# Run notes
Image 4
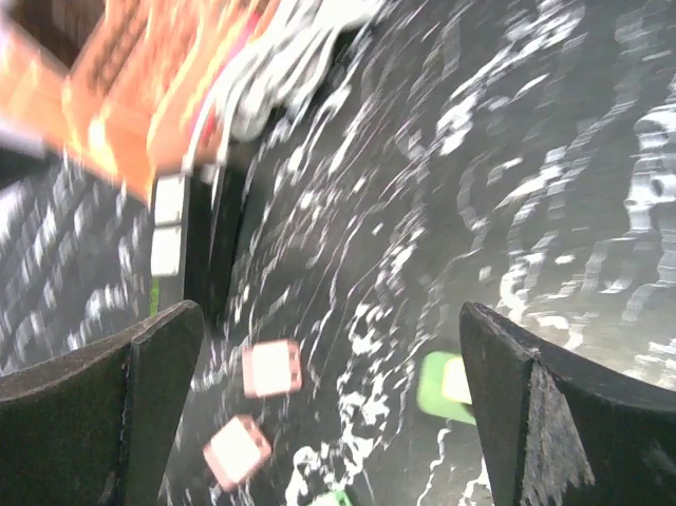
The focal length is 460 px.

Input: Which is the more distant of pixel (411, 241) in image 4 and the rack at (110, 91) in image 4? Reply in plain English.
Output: The rack at (110, 91) in image 4 is the farther one.
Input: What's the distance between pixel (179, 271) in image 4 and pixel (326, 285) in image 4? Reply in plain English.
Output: Looks like 13.9 centimeters.
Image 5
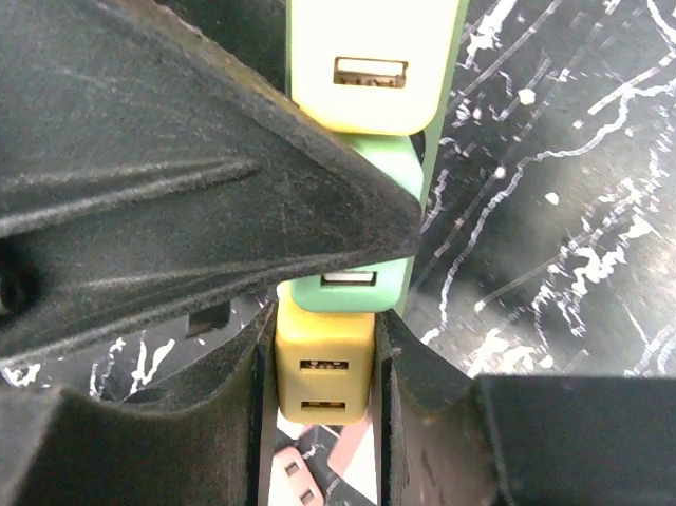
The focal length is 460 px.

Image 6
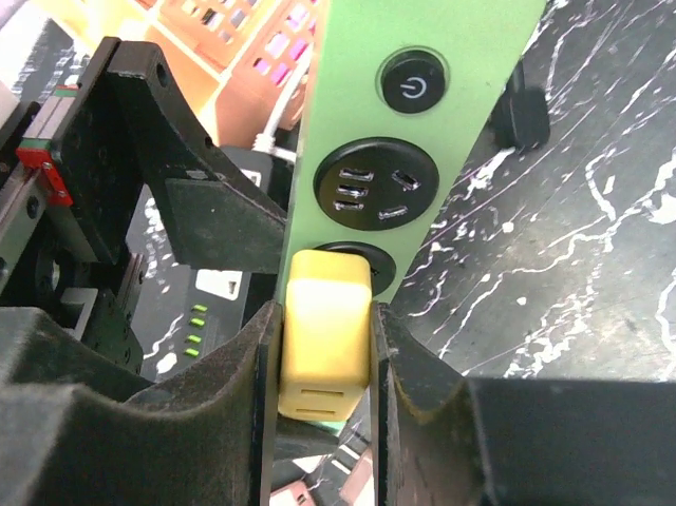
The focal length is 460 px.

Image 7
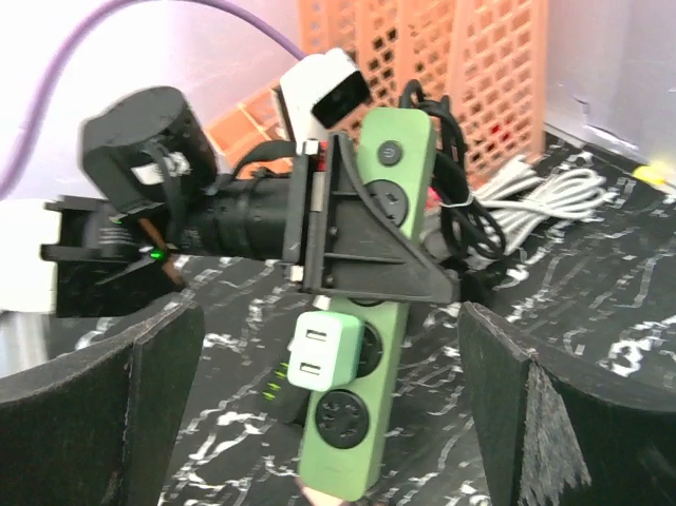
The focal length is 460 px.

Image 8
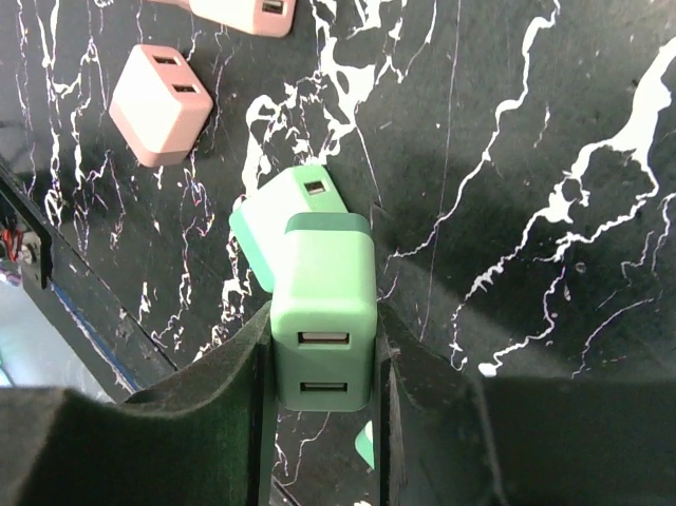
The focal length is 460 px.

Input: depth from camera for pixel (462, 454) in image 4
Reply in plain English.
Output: Pixel (462, 454) in image 4 sits about 34.0 centimeters away.
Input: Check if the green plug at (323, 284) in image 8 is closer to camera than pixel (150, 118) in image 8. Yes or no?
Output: Yes.
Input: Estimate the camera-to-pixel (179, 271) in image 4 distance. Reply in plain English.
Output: Around 43.2 centimeters.
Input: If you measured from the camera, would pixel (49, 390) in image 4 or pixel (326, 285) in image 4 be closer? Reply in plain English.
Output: Pixel (49, 390) in image 4.
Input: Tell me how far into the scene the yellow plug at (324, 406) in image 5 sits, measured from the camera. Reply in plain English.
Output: Approximately 12.6 centimeters.
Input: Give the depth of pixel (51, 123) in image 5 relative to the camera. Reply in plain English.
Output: Close to 6.6 centimeters.
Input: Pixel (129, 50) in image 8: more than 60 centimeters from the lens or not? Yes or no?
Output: No.
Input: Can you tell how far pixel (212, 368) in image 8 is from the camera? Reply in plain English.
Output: The camera is 8.9 centimeters from pixel (212, 368) in image 8.
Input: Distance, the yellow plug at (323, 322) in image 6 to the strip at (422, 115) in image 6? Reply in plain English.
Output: Roughly 6.3 centimeters in a straight line.
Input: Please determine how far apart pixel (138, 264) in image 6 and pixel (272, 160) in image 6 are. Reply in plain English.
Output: It's about 11.8 centimeters.
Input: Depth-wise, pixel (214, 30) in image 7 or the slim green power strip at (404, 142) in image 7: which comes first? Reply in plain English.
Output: the slim green power strip at (404, 142) in image 7
